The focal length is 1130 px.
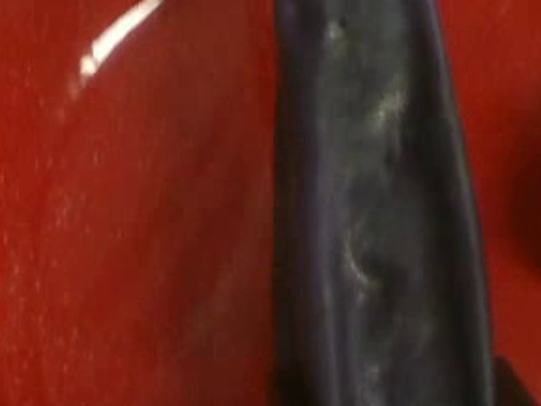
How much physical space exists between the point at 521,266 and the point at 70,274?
9.7 centimetres

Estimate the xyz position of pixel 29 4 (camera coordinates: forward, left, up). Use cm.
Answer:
(23.9, 5.1, 4.2)

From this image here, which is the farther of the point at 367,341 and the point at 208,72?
the point at 208,72

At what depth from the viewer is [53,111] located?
24.5cm

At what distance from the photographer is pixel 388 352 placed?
16.4cm

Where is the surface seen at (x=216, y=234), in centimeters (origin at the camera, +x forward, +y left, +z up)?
(24.5, 1.2, -0.7)

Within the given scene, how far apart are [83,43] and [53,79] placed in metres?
0.011

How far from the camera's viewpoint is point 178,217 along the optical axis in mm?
246

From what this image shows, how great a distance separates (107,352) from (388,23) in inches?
3.89

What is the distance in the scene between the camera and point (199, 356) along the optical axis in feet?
0.784

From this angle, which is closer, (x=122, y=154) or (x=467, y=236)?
(x=467, y=236)

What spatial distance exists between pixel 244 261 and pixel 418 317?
8.3 centimetres

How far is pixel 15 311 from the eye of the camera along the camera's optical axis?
23.6cm

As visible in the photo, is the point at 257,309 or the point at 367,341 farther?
the point at 257,309

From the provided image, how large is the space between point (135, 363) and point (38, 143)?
0.172 feet

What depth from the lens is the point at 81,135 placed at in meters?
0.247

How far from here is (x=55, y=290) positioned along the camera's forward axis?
240 millimetres

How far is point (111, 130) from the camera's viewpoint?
9.78 inches

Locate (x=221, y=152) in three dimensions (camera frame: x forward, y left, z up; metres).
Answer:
(0.250, 0.011, 0.011)

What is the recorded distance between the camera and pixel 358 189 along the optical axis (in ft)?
0.563

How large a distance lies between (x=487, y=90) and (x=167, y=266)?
8.2cm
